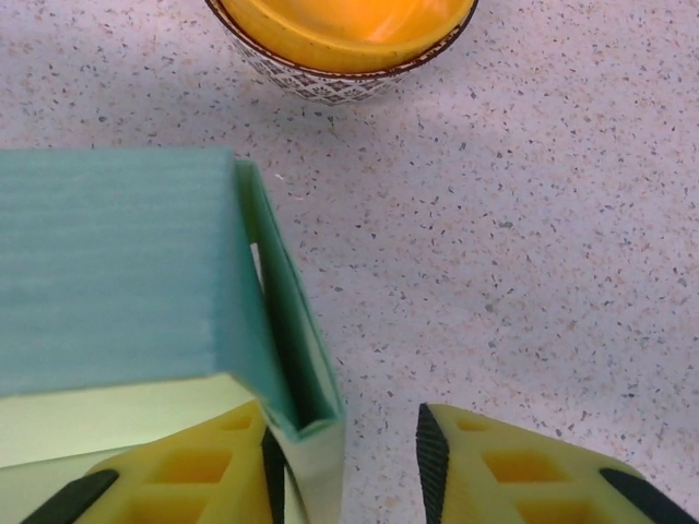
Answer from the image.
Prompt: From the camera's viewpoint, is the spot at pixel (457,438) closer in than the spot at pixel (660,356)?
A: Yes B: No
Response: A

Prompt: How far is the spot at pixel (357,274) from where the picture was taken?
A: 58mm B: 202mm C: 108mm
Response: B

Prompt: At what distance from the camera does the spot at pixel (575,157) appear?
A: 142mm B: 232mm
Response: B

Prompt: What's the camera depth reading for the spot at pixel (322,183)?
A: 48mm B: 209mm C: 78mm D: 128mm
Response: B

